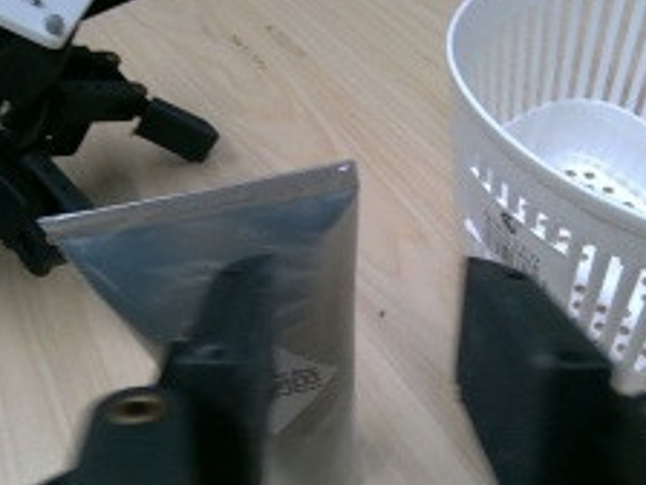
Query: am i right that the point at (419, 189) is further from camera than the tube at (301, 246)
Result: Yes
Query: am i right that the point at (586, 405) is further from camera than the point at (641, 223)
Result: No
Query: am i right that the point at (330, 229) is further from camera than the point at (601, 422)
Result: Yes
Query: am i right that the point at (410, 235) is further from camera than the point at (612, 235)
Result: Yes
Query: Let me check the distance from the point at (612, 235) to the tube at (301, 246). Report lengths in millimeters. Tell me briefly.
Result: I'd say 95 millimetres.
